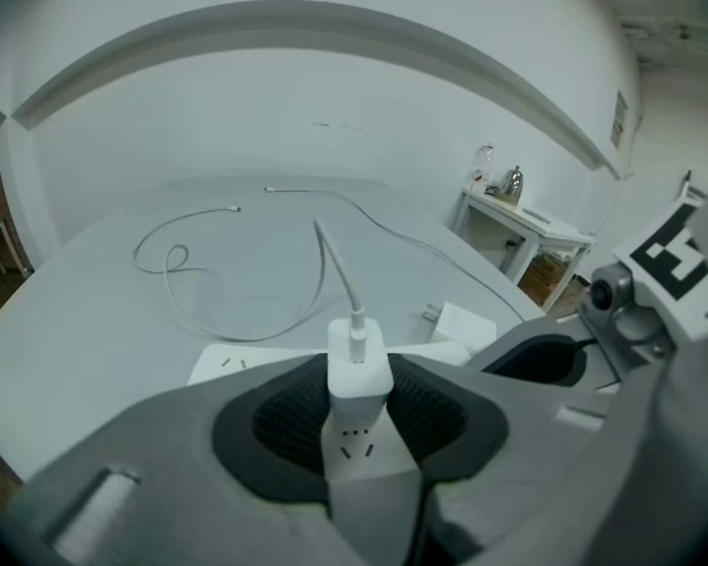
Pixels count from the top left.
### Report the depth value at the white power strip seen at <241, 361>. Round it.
0.14 metres

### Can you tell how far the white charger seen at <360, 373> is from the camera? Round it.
0.09 metres

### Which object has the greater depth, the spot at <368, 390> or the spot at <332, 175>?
The spot at <332, 175>

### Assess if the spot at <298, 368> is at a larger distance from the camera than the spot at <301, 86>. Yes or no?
No

